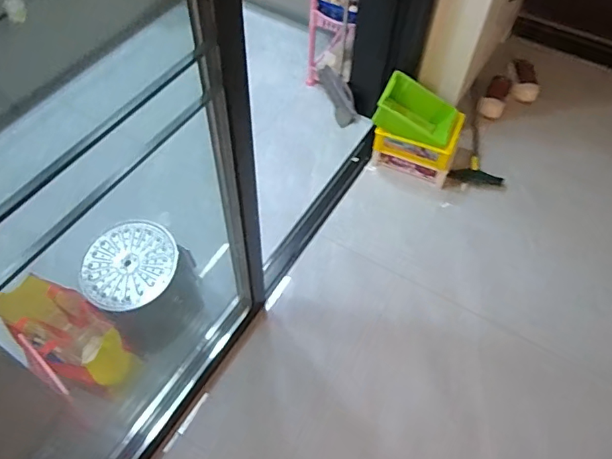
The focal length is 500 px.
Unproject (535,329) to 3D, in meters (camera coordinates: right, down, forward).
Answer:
(0.768, 0.334, 1.670)

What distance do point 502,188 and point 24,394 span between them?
1.824 meters

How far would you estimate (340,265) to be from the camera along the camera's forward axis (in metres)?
1.718

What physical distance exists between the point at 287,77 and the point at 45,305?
1563 millimetres

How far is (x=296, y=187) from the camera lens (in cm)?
199.1

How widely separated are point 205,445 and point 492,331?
3.224 feet

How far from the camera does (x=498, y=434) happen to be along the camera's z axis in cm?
150.3

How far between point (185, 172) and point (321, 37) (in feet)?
2.805

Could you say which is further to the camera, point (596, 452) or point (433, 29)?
point (433, 29)

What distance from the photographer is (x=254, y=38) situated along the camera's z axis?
2527 mm

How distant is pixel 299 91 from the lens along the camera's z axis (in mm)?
2373

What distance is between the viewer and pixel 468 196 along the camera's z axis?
2.002 metres

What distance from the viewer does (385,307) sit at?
161.9 centimetres

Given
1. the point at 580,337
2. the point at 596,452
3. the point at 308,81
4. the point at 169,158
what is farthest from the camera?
the point at 308,81

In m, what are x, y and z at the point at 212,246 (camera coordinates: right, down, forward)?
(-0.460, 0.084, 2.447)

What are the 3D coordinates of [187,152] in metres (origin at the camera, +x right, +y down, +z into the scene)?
(-0.500, -0.324, 2.104)

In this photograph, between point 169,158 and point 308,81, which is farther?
point 308,81

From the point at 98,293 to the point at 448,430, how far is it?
3.579ft

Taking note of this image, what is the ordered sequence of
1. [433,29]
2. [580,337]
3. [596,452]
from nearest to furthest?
[596,452], [580,337], [433,29]

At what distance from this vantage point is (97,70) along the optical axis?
2302 mm

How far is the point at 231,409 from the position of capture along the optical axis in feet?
5.052

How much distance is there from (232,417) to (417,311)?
66.7 cm
